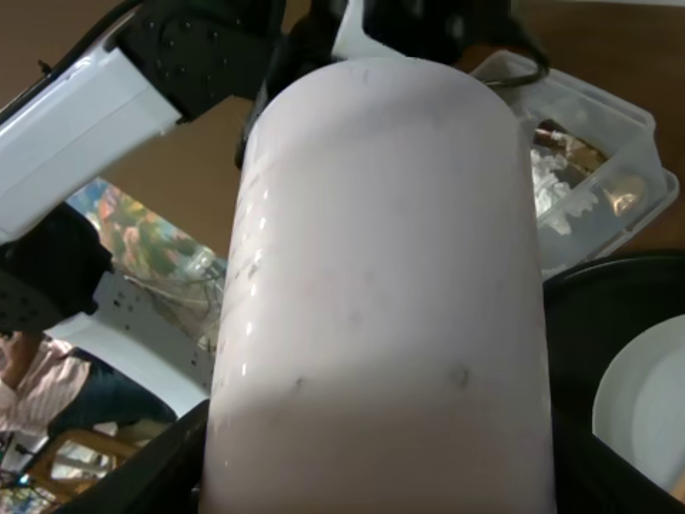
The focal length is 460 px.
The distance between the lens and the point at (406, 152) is 82 mm.
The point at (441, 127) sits 85 mm from the camera.
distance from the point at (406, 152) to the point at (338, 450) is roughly 50 mm
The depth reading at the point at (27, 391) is 1540 mm.
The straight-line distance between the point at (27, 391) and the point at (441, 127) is 1841 mm.
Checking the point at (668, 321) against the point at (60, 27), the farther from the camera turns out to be the point at (60, 27).
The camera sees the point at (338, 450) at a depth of 65 mm.
